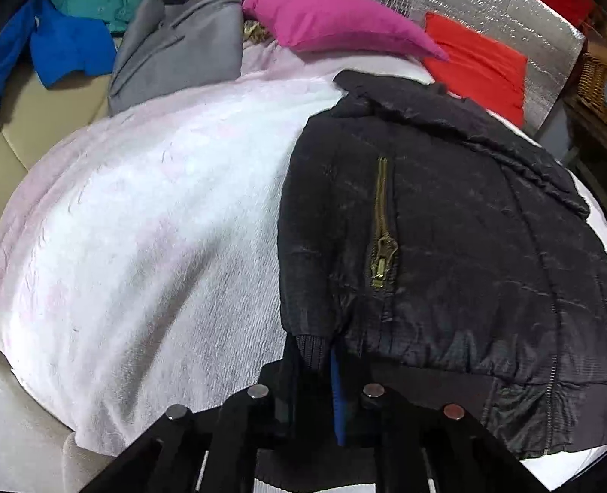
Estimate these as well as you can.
Give the depth of the brass pocket zip at (381, 235) relative to the camera. Give it in centimeters. No need to be exact. Don't use digits.

Seventeen centimetres.

Give the depth of the black quilted jacket at (460, 258) relative to the camera. Give it in centimeters. No need to be exact. Don't use digits.

Seventeen centimetres.

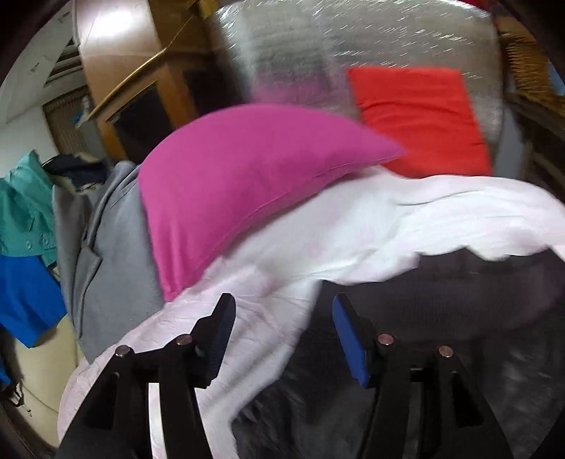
Give the depth of the magenta pillow at (240, 184) relative to the camera. Give it in centimeters. No need to be exact. Don't use digits.

Twenty-three centimetres.

Give the depth of the ribbed waistband at (459, 304) relative to the camera. Give it in centimeters. No need to be exact. Don't use digits.

Eighteen centimetres.

